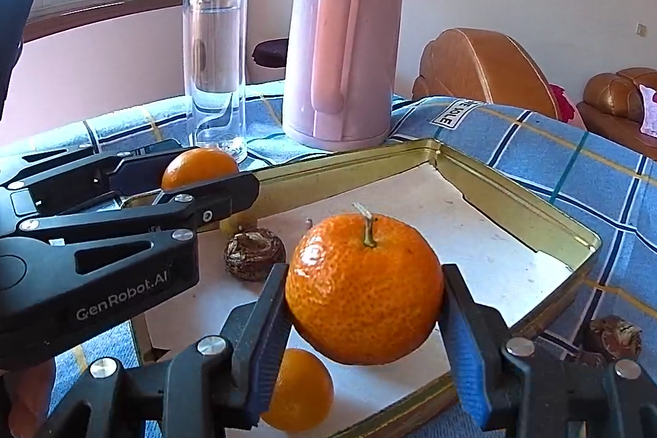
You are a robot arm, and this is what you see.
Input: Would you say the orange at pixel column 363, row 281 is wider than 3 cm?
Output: Yep
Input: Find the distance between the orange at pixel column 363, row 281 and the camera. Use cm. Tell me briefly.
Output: It's roughly 9.1 cm from the lens.
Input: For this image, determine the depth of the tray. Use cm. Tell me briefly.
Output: 27.5 cm.
